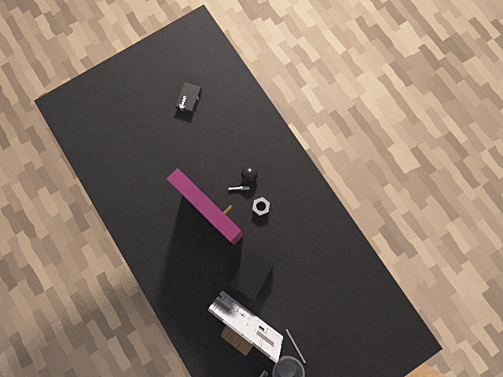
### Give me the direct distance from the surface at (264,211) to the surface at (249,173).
9.7 centimetres

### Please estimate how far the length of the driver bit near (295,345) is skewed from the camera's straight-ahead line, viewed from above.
29°

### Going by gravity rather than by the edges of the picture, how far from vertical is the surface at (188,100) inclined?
90°

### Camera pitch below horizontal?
79°

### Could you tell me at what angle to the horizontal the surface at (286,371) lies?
0°

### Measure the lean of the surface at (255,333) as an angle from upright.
17°

